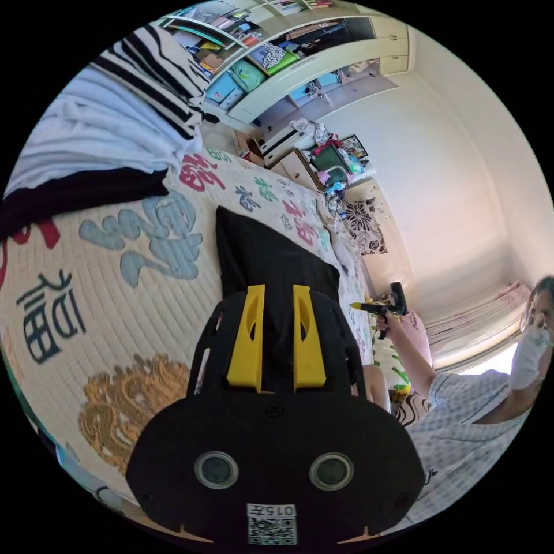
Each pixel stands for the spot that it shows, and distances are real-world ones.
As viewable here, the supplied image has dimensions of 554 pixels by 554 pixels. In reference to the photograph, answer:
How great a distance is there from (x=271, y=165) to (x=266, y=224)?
61.23 inches

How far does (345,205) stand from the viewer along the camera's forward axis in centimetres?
144.9

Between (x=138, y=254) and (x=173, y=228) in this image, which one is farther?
(x=173, y=228)

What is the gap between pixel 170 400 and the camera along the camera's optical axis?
0.405ft

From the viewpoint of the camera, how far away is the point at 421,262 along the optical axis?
157.0cm

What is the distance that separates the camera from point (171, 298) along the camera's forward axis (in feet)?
0.555

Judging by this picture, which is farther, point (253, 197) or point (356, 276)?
point (356, 276)

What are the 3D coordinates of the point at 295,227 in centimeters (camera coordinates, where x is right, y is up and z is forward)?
(5.5, 19.1, 54.3)

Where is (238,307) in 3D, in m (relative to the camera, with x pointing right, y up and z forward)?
(-0.025, -0.016, 0.097)

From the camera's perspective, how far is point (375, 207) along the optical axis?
61.06 inches

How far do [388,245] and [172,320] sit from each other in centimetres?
214.0

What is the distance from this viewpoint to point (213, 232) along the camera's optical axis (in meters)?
0.252

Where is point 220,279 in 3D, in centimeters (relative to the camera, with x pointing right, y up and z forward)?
(-9.0, 0.4, 23.8)

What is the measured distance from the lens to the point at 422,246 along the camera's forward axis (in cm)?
149.8

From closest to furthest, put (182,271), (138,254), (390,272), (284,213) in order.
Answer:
1. (138,254)
2. (182,271)
3. (284,213)
4. (390,272)

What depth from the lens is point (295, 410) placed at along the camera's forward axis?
4.5 cm

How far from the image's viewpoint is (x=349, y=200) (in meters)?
1.507

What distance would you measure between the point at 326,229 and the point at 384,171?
1.456m

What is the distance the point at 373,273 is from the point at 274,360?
6.588ft

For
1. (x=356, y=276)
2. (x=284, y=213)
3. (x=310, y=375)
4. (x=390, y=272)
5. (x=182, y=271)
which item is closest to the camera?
(x=310, y=375)

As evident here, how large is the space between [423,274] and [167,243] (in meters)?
2.470

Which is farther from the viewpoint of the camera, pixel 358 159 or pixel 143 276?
pixel 358 159

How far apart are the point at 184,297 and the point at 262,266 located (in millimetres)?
143
